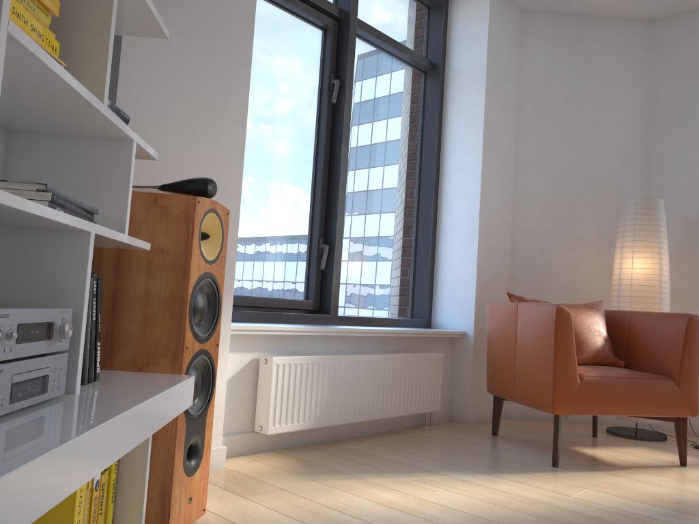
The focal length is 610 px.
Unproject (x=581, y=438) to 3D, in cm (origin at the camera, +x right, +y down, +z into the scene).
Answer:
(143, 109, 372)

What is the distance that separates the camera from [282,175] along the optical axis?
3.41 metres

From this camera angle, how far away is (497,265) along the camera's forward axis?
423 cm

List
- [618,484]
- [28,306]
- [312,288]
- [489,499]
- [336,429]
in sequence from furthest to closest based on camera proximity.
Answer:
[312,288] → [336,429] → [618,484] → [489,499] → [28,306]

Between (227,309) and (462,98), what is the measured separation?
251 cm

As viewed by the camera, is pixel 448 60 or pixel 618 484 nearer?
pixel 618 484

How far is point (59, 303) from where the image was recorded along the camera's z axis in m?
1.24

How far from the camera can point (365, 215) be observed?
3917mm

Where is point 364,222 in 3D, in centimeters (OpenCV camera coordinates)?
(10, -25, 391)

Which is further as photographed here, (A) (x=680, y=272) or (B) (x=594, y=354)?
(A) (x=680, y=272)

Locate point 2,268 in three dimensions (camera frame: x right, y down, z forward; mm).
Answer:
(-709, 13, 1236)

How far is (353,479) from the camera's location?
8.22 feet

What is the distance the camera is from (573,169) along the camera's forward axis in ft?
14.5

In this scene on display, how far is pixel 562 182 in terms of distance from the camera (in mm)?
4419

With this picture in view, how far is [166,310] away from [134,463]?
470mm

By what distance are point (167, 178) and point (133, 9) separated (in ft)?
2.93

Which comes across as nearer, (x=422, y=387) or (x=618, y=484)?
(x=618, y=484)

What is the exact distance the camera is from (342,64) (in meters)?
3.64

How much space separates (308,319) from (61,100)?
2.29 meters

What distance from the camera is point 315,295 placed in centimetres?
352

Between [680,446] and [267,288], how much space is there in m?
2.33

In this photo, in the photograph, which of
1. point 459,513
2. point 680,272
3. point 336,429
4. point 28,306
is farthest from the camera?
point 680,272

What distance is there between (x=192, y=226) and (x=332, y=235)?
183cm
